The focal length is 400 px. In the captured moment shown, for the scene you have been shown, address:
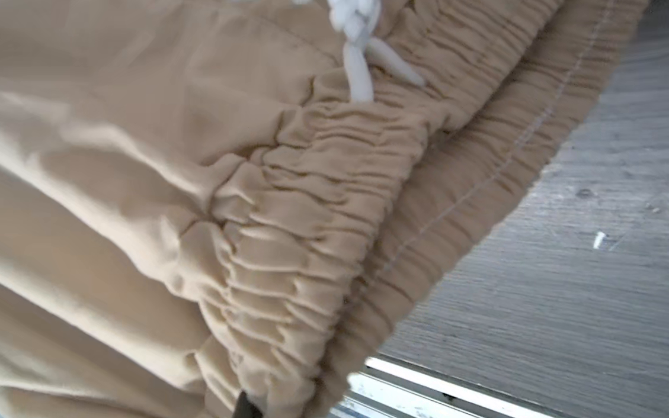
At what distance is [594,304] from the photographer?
0.633ft

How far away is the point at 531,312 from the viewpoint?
21.1 centimetres

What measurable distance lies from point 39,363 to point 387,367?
21.3 cm

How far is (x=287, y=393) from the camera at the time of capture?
0.08 m

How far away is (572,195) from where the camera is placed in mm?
179

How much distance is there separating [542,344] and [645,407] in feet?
0.14

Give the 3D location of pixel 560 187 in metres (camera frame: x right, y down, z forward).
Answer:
(0.095, -0.009, 0.181)

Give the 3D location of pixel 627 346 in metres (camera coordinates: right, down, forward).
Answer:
(0.127, 0.056, 0.193)

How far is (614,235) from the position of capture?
17.8 centimetres

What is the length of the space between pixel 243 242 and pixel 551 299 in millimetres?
170

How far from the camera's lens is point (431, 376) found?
10.40 inches

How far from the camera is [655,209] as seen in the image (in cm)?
16.6

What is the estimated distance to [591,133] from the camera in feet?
0.55

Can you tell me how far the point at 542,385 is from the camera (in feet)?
0.73

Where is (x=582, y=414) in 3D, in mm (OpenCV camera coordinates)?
(123, 96, 218)
